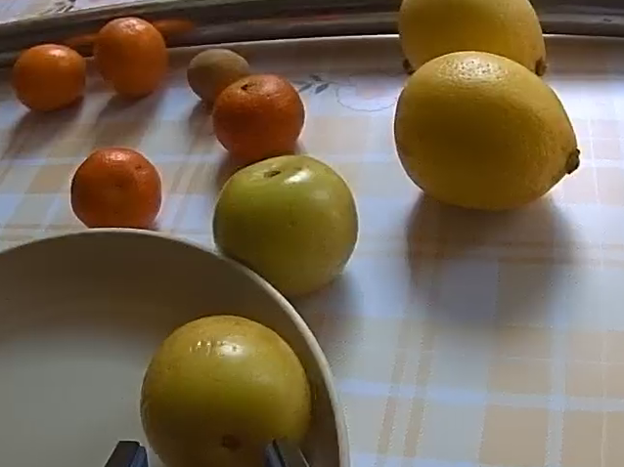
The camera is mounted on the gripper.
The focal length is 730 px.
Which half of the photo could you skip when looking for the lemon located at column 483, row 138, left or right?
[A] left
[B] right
A
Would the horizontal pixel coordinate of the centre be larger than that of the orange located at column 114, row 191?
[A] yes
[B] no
A
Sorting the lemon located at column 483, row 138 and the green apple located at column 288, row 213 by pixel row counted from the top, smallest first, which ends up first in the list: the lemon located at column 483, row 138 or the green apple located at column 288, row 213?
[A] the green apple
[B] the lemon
B
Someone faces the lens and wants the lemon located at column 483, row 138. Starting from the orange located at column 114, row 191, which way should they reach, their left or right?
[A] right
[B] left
B
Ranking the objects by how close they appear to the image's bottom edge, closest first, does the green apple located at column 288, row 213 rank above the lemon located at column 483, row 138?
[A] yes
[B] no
A
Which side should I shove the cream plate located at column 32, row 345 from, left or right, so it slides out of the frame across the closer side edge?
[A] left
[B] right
B
